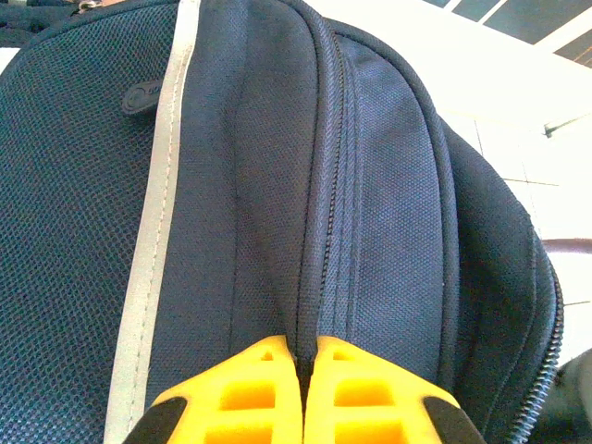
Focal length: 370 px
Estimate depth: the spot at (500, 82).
541 mm.

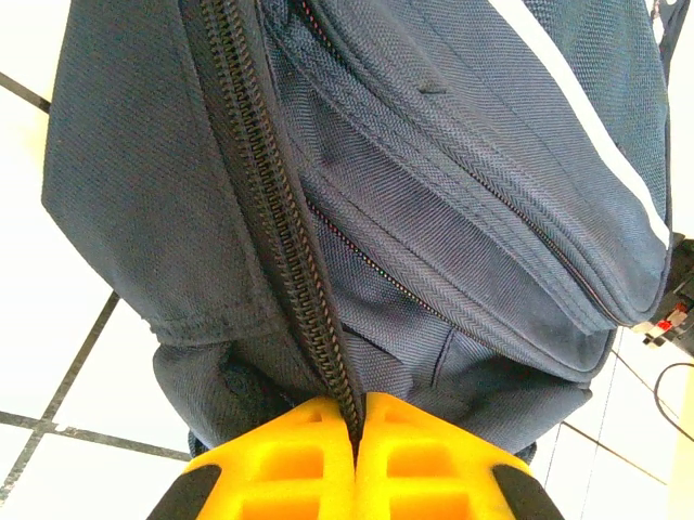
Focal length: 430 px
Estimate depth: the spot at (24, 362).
146 mm.

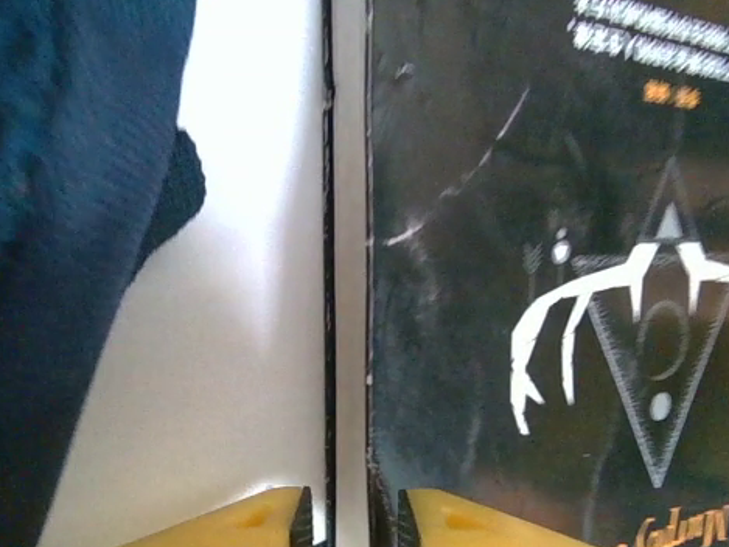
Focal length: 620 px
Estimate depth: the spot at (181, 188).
89 mm.

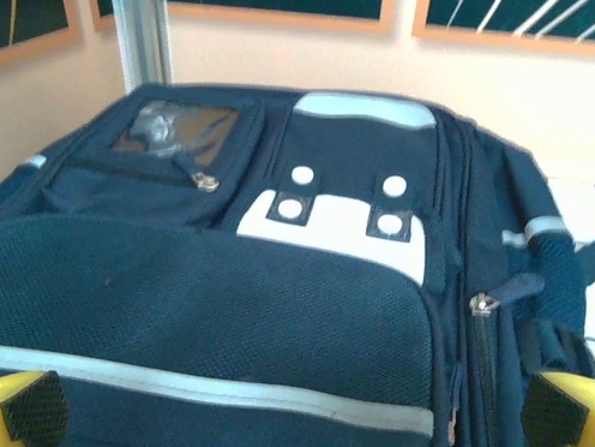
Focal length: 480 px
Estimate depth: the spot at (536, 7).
402 mm.

